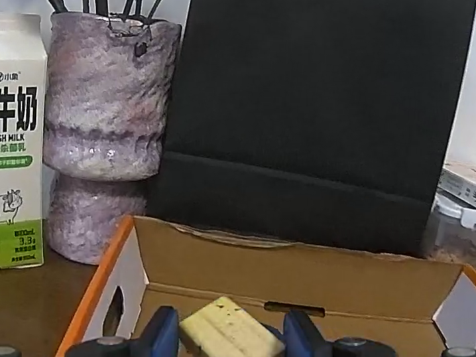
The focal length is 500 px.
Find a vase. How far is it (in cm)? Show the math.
Pixel: (110, 65)
Edge pixels: (101, 181), (117, 17)
Size in pixels = √((117 - 101)² + (181 - 17)²) = 165 px
Physical size ≈ 14.3 cm
Distance = focal length · physical size / size in pixels = 500 · 14.3 / 165 = 43.3 cm
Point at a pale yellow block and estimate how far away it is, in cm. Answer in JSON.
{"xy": [233, 347], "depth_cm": 14.7}
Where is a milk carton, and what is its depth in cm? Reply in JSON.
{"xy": [6, 53], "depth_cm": 37.8}
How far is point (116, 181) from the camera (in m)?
0.455
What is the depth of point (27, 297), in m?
0.405
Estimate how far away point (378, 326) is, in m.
0.452
